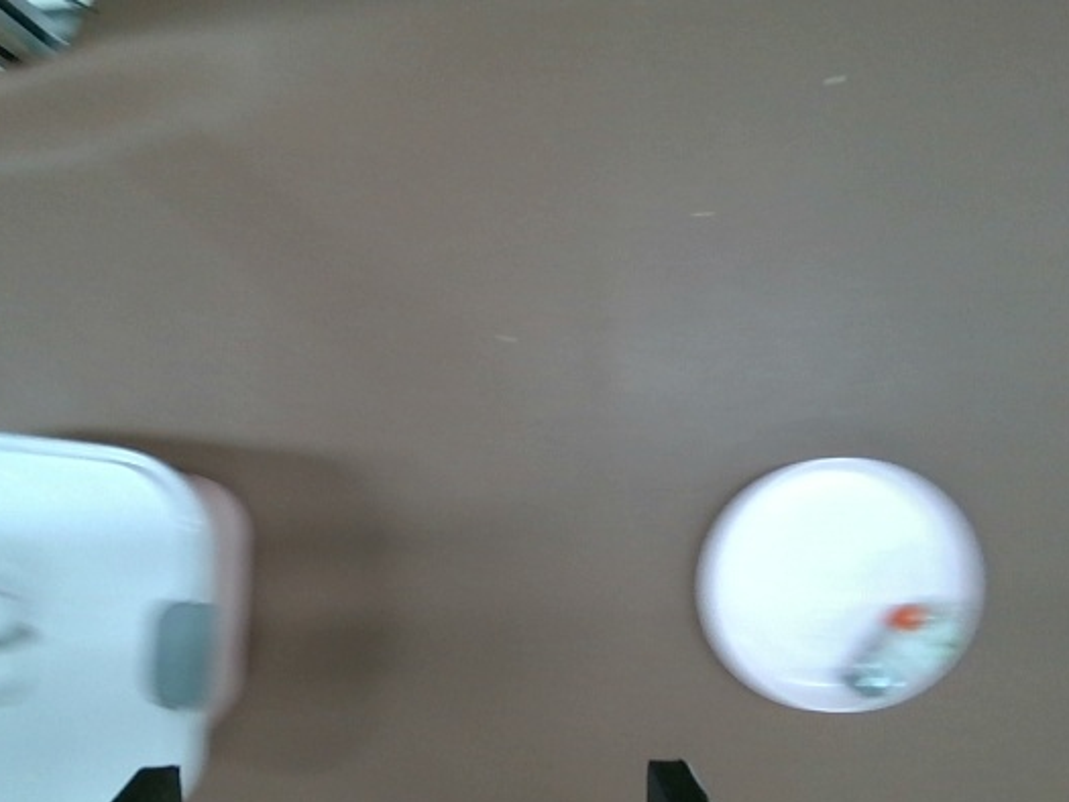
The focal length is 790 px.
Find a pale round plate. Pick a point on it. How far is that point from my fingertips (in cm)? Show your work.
Where the fingertips would meet: at (414, 778), depth ~ 16.4 cm
Pale round plate: at (825, 544), depth ~ 57.6 cm
Ahead = object depth - fingertip depth = 57.6 - 16.4 = 41.2 cm
Right of the fingertips ~ 27.4 cm
Down from the fingertips ~ -2.1 cm
Total distance = sqrt(ahead**2 + right**2 + down**2) = sqrt(41.2**2 + 27.4**2 + (-2.1)**2) = 49.5 cm
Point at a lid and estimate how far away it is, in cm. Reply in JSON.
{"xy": [11, 585], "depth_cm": 48.1}
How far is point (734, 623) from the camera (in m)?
0.583
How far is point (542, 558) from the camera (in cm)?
60.2
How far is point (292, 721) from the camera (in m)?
0.630
